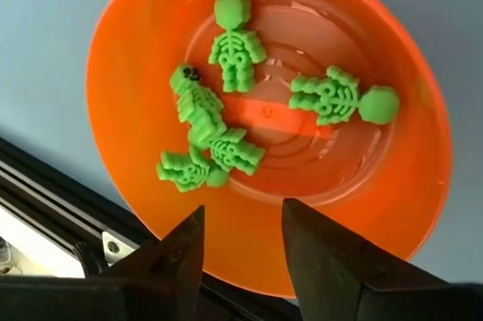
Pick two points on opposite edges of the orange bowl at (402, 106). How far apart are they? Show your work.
Actual size ≈ 11.2 cm
Opposite edges: (93, 137), (450, 137)
Size in the image = 450 - 93 = 357 px
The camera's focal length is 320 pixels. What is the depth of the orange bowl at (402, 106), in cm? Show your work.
Distance = focal length * actual size / size in the image = 320 * 11.2 / 357 = 10.0 cm
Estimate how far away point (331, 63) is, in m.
0.11
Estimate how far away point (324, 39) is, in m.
0.11
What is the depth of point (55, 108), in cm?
21.1
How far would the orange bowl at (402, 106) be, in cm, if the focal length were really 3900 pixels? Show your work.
Distance = focal length * actual size / size in the image = 3900 * 11.2 / 357 = 122.4 cm
